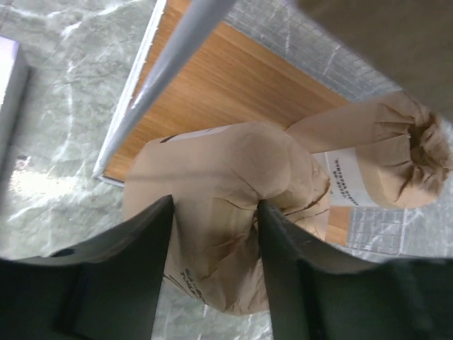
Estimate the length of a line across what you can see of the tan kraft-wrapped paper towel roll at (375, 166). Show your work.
True size ≈ 8.9 cm
Edge pixels: (357, 103), (388, 207)
Size in the image = √((388 - 357)² + (207 - 103)²) = 109 px
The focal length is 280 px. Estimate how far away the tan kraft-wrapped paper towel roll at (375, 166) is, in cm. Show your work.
Depth = focal length · true size / size in the image = 280 · 8.9 / 109 = 22.9 cm
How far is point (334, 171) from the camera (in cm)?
24.2
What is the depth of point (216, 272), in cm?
12.2
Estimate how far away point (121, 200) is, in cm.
23.9
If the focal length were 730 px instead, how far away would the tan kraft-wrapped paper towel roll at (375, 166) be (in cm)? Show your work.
Depth = focal length · true size / size in the image = 730 · 8.9 / 109 = 59.6 cm
